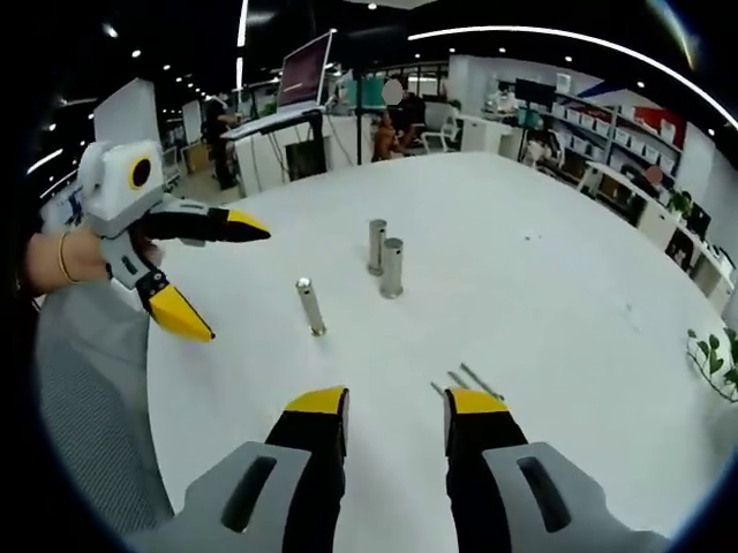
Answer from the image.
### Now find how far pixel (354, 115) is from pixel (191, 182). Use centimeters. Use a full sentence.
The straight-line distance between pixel (191, 182) and pixel (354, 115) is 362.2 cm.

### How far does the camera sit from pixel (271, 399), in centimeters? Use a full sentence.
Looking through the camera, pixel (271, 399) is about 17.4 cm away.

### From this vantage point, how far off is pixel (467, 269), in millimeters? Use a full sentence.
Seen from the camera, pixel (467, 269) lies at a depth of 301 mm.

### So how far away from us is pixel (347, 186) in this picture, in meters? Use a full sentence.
The camera is separated from pixel (347, 186) by 0.507 m.

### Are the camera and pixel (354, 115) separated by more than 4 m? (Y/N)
N

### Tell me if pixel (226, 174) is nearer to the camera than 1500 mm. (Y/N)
N

